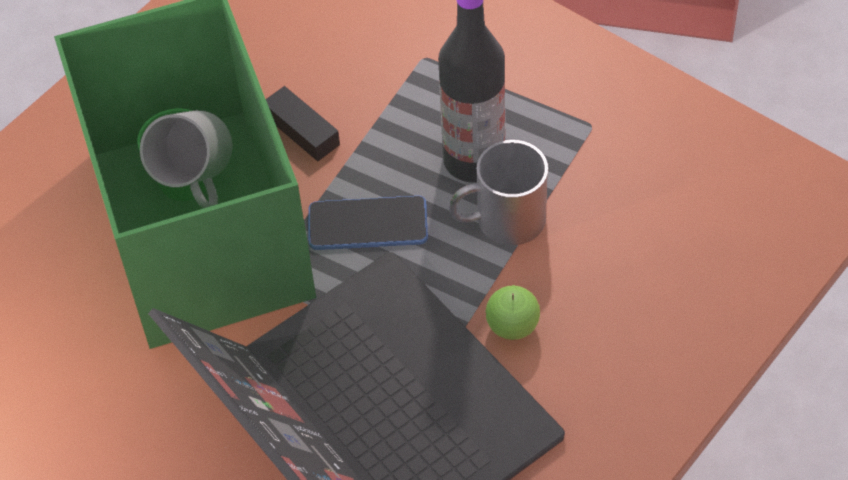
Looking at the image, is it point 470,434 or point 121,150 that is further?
point 121,150

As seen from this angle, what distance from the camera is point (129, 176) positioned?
217.4 cm

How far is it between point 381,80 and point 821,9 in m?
1.395

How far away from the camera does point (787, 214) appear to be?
210.9 centimetres

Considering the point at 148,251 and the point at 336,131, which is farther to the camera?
the point at 336,131

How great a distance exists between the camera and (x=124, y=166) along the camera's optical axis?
2.183 meters

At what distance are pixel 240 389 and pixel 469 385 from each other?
0.275 meters

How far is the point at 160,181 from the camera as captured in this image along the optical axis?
1.984m

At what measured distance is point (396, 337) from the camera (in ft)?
6.616

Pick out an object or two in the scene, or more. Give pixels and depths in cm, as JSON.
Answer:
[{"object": "phone", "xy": [368, 222], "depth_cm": 211.4}]

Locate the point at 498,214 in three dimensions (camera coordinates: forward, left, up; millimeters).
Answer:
(2052, -86, 29)

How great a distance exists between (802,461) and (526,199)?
1.013 m

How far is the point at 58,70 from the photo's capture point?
335.2 cm

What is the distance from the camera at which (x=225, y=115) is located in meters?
2.218

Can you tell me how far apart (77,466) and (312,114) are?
52.5cm

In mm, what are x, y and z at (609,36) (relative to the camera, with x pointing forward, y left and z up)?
(2279, -238, 261)

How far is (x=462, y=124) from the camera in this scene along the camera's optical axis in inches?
81.24

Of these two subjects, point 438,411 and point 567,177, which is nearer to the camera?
point 438,411
